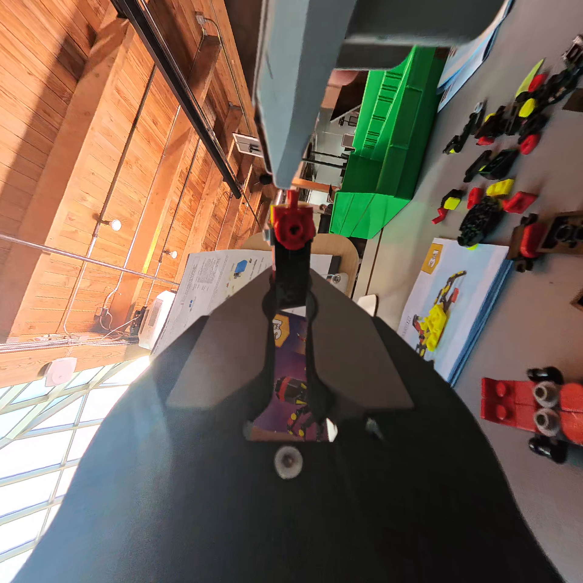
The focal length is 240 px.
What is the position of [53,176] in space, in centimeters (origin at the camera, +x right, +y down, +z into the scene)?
(-211.3, -102.4, 217.3)

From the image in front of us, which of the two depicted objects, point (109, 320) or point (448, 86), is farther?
point (109, 320)

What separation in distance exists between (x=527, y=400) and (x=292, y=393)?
20.1 centimetres

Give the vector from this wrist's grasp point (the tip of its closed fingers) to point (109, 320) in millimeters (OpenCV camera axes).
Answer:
(-2392, 395, 3057)

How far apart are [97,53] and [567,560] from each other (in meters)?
3.754

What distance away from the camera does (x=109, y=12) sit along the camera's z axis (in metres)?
2.373

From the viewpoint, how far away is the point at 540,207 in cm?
11.6

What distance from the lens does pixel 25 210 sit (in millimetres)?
2138

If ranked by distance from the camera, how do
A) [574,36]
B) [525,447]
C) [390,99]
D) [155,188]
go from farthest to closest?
[155,188], [390,99], [574,36], [525,447]

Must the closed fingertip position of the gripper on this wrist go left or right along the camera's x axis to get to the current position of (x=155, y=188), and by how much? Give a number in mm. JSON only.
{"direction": "left", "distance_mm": 1920}

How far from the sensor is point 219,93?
4.536 metres

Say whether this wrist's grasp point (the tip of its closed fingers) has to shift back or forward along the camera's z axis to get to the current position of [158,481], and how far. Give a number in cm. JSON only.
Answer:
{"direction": "back", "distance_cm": 10.5}

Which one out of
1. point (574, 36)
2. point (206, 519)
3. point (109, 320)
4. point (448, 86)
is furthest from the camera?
point (109, 320)

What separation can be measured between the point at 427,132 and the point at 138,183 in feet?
12.548

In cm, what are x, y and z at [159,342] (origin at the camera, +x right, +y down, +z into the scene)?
(-31.7, 12.3, 58.9)

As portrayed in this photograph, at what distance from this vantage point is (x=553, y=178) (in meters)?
0.113

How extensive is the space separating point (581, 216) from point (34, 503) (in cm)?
701.9

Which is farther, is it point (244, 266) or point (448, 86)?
point (244, 266)

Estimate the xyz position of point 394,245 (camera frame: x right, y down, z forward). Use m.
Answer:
(0.153, -0.068, 0.364)

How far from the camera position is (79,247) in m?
2.666

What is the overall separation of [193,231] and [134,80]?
2272mm

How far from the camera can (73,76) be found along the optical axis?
2.251 metres

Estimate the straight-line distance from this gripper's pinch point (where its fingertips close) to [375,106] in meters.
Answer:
0.446

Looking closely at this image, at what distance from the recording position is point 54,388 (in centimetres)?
416.9

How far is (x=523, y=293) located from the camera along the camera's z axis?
112 mm

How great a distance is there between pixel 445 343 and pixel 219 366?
145mm
